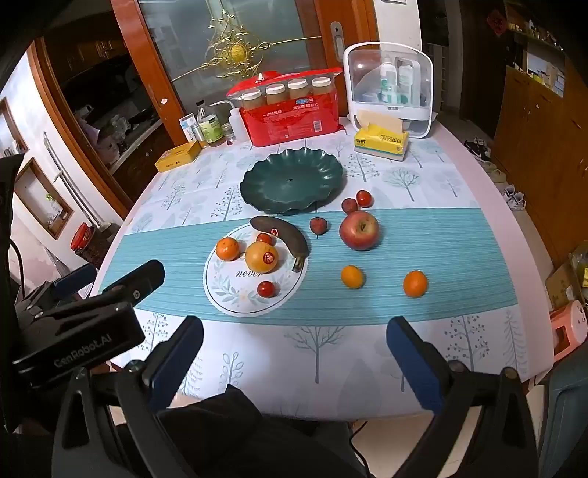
The distance from the camera to the round white mat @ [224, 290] comes out to 38.3 centimeters.
Taking depth into account, the red apple @ [358, 231] and the dark green scalloped plate @ [292, 180] are 24.5 centimeters apart.
To grasp the red apple, the gripper must open about 6.7 centimeters.
